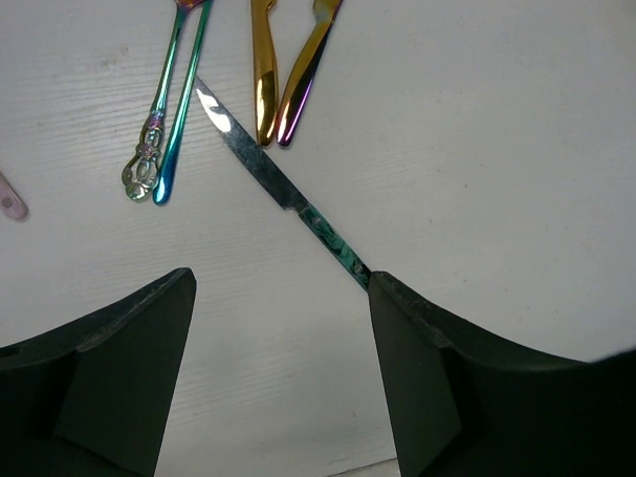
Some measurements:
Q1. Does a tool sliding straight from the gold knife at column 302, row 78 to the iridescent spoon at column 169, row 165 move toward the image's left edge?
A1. yes

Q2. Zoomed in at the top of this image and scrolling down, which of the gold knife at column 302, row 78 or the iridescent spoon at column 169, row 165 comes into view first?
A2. the gold knife

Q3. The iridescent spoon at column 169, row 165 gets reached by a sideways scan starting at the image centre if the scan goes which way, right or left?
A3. left

